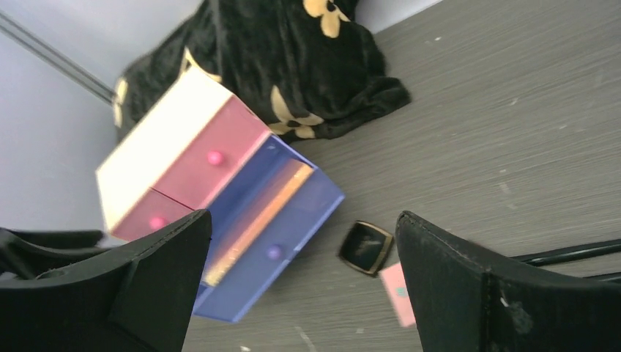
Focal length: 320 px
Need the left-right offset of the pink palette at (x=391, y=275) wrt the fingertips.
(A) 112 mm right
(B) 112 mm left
A
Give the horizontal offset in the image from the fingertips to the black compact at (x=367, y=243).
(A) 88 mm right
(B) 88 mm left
A
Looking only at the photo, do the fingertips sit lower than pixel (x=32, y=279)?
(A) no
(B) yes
A
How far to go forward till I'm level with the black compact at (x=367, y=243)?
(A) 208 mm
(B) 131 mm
B
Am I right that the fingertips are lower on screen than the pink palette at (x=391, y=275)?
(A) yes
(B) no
B
